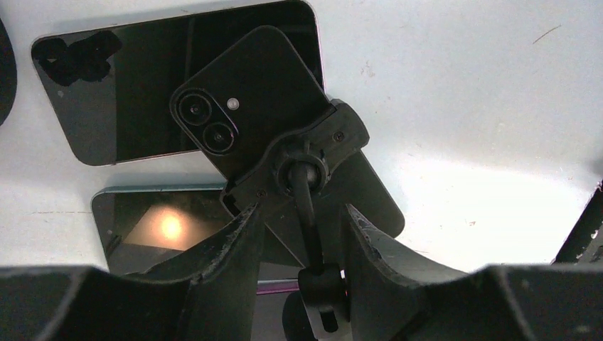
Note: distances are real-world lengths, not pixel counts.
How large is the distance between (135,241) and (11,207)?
8.2 centimetres

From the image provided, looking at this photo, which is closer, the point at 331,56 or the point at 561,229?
the point at 331,56

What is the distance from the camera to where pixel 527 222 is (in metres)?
0.21

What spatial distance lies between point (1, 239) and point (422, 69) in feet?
0.95

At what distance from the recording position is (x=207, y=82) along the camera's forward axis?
0.16m

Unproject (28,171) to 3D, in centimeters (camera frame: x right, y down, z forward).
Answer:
(-17.0, 0.0, 18.7)

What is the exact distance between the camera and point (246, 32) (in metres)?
0.15

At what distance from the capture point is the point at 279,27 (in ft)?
0.50

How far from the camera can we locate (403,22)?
160mm

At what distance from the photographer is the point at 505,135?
0.604 feet

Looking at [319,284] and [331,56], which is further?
[331,56]

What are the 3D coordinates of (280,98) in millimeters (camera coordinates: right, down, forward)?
(-12, -39, 164)

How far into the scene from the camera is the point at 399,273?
0.208 feet

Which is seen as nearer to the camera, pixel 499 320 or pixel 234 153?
pixel 499 320

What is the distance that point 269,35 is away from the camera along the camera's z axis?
0.504 ft

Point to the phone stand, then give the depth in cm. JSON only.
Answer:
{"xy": [307, 158], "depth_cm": 14.2}

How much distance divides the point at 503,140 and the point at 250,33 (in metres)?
0.16

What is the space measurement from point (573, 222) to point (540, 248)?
1.05 inches
